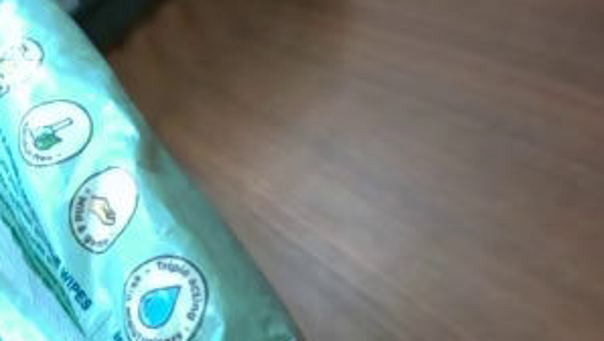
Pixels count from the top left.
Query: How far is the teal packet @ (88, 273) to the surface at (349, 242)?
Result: About 265 millimeters.
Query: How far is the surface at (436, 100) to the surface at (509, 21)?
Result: About 66 millimeters.
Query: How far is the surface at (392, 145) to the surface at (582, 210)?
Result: About 103 millimeters.
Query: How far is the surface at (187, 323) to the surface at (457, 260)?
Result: About 257 millimeters.
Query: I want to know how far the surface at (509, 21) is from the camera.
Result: About 411 millimeters.
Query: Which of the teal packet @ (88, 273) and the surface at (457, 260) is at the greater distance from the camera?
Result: The surface at (457, 260).
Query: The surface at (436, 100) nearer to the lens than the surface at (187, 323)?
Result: No.
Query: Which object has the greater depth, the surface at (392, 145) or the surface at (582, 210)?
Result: The surface at (392, 145).
